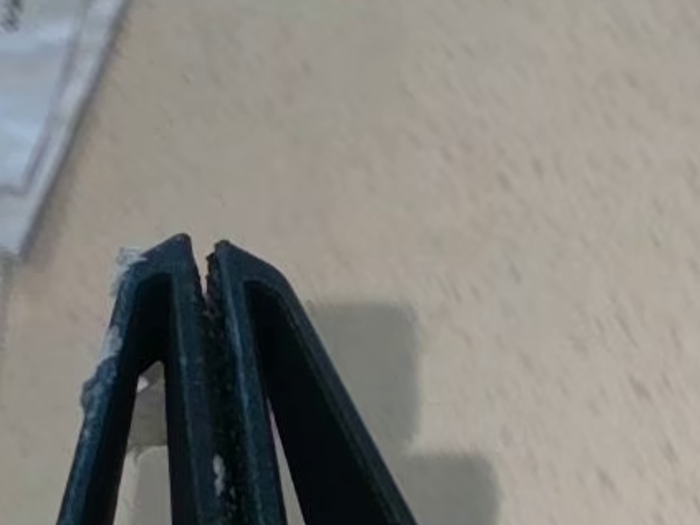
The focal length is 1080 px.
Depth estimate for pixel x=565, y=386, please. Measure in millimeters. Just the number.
401
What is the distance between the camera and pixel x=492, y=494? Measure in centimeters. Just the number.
39.7
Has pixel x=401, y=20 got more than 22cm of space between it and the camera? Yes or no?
Yes
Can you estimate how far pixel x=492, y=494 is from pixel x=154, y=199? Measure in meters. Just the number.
0.188
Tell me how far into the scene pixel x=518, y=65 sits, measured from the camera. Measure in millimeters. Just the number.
437
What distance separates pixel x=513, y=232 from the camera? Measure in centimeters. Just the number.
42.0
